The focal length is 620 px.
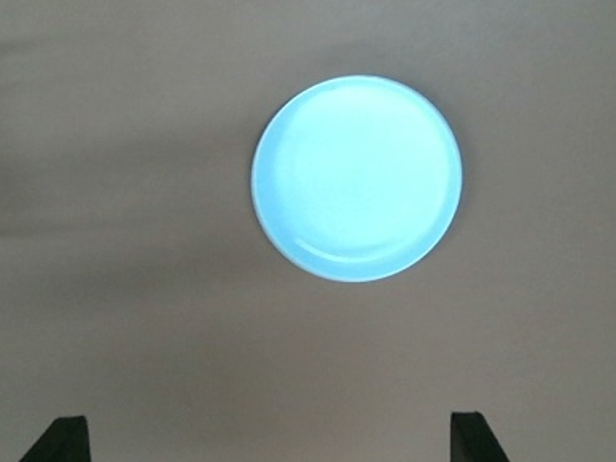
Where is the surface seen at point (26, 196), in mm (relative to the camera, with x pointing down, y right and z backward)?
(-32, -262, -570)

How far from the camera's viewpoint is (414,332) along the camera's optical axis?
599mm

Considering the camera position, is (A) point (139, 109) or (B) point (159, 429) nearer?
(A) point (139, 109)

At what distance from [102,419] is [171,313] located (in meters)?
0.138

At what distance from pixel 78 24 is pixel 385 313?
383 millimetres

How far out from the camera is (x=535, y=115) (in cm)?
54.3

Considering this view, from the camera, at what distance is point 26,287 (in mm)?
594

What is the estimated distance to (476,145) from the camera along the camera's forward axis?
1.808 feet

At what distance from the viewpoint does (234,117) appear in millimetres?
549

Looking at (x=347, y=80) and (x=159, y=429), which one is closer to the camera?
(x=347, y=80)

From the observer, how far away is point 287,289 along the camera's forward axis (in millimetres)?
590

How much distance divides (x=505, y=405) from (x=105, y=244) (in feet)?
1.378

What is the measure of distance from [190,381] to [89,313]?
11.8 cm

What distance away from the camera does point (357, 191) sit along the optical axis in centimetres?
56.3

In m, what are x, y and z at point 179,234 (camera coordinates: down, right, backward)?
(0.003, -0.121, -0.578)

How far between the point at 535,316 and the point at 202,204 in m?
0.333

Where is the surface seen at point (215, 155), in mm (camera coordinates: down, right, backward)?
(-69, -84, -558)

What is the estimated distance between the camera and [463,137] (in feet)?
1.804

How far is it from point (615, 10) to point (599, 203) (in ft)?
0.559

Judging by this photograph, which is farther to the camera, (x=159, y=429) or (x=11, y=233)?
(x=159, y=429)

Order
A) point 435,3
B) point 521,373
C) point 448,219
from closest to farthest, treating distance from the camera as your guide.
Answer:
point 435,3
point 448,219
point 521,373

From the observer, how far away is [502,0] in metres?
0.518

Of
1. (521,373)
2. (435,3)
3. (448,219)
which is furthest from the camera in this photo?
(521,373)
